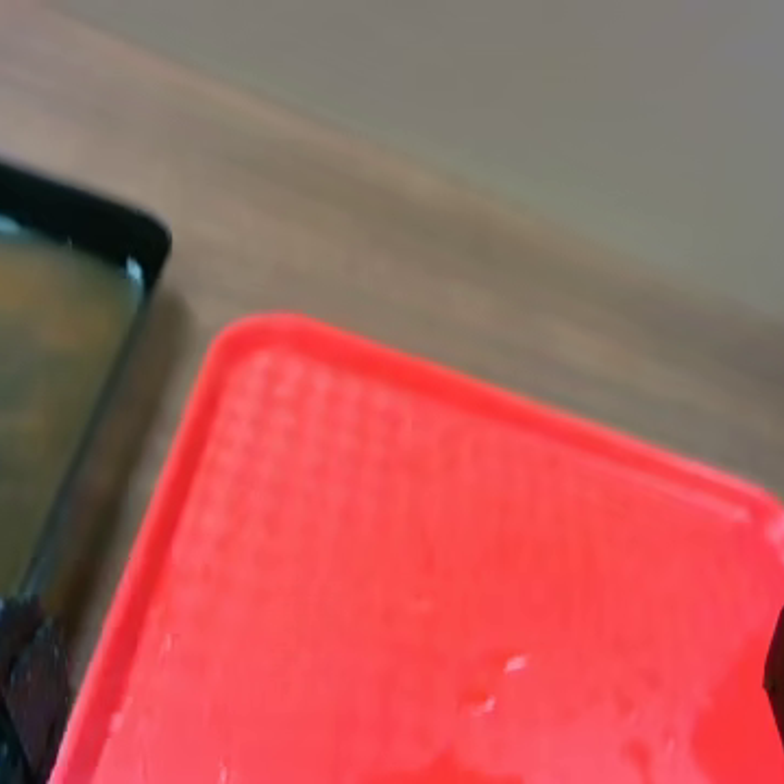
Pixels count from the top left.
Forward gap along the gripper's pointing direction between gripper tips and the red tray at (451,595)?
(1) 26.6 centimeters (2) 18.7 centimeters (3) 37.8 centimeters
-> 2
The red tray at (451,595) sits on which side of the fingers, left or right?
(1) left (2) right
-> 2
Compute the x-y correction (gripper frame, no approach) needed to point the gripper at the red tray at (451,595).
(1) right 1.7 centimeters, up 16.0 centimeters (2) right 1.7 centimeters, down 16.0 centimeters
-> 2
